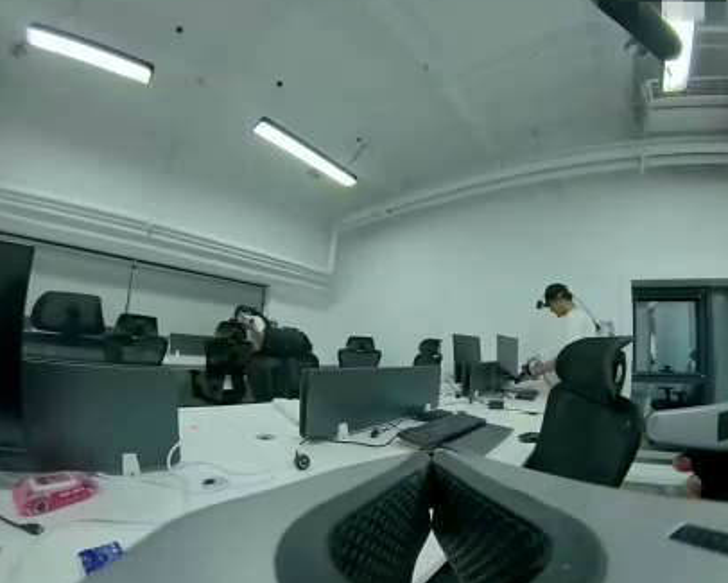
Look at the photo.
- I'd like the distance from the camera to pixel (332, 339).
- 421.5 centimeters
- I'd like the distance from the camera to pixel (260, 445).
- 79.6 centimeters
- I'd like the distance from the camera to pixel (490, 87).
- 204.2 centimeters
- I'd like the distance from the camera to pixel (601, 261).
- 187.4 centimeters
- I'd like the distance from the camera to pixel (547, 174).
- 216.3 centimeters
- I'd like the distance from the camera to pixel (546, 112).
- 207.8 centimeters
